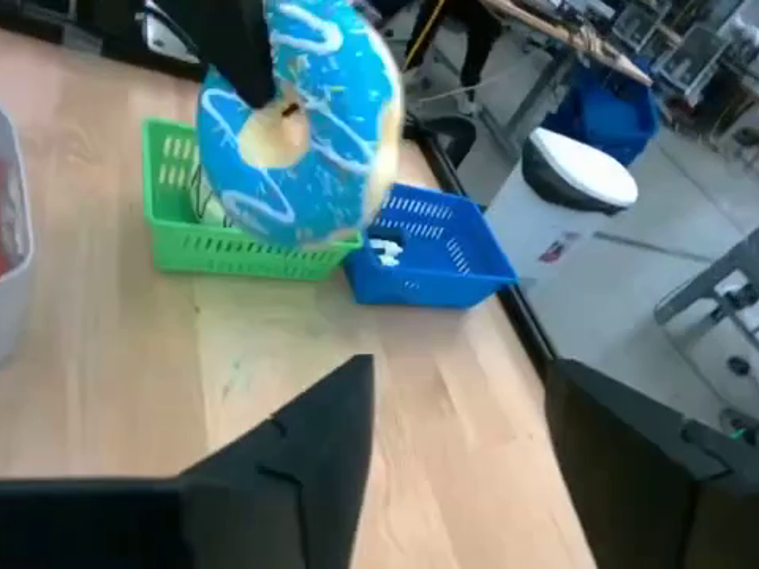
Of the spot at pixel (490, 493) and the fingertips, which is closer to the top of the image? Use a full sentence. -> The fingertips are closer to the top edge than the spot at pixel (490, 493).
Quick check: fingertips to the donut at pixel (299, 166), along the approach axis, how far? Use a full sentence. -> Depth-wise, along the approach, the donut at pixel (299, 166) lies in front of the fingers by 6.4 centimetres.
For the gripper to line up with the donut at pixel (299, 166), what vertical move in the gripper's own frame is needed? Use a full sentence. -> Aligning the fingers with the donut at pixel (299, 166), as seen in the wrist camera, takes a vertical move of 3.5 centimetres up.
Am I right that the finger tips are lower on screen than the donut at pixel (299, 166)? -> Yes.
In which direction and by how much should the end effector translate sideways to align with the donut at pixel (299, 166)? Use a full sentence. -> The TCP must translate sideways to align with the donut at pixel (299, 166), by 4.4 centimetres to the left.
